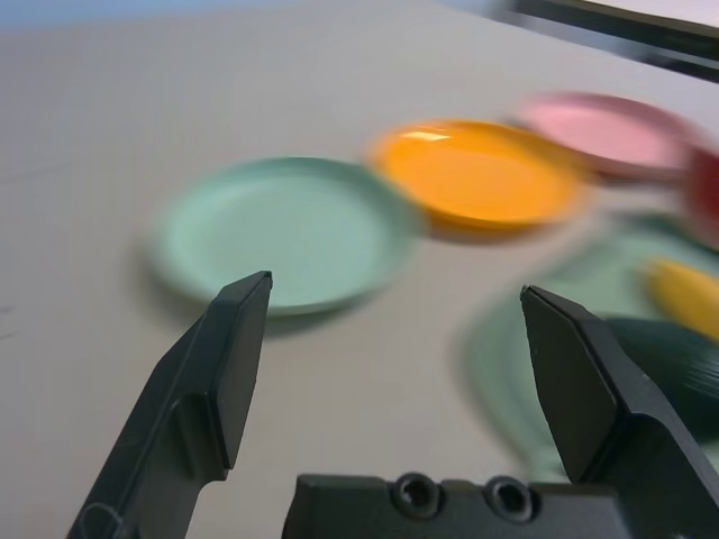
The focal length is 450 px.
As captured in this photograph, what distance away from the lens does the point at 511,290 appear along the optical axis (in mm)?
324

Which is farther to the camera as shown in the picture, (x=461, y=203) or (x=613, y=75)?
(x=613, y=75)

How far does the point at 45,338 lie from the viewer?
29.3 cm

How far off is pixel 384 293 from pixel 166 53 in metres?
0.54

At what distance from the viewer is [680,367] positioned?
0.20 meters

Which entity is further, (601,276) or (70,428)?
(601,276)

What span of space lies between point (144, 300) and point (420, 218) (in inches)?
9.05

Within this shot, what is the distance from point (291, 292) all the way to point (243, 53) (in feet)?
1.57

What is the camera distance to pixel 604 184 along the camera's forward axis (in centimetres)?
42.5

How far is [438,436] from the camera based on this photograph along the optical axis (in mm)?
241

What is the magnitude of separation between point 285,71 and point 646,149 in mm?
445

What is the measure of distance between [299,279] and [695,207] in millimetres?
354

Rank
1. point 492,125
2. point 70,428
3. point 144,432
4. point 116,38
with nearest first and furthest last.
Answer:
point 144,432, point 70,428, point 492,125, point 116,38

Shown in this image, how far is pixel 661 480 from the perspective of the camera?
7.4cm

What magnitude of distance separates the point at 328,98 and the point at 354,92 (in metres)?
0.04

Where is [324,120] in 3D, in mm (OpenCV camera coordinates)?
(-39, -171, 505)

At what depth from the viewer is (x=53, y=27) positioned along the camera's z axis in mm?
691

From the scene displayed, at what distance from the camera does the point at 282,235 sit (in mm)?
368

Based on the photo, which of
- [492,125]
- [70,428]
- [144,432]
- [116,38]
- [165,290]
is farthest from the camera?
[116,38]

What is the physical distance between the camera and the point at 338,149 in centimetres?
46.2

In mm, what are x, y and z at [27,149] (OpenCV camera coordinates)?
(-358, -131, 480)

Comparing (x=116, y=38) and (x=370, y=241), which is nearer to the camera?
(x=370, y=241)

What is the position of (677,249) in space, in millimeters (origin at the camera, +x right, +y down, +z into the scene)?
(253, -17, 350)
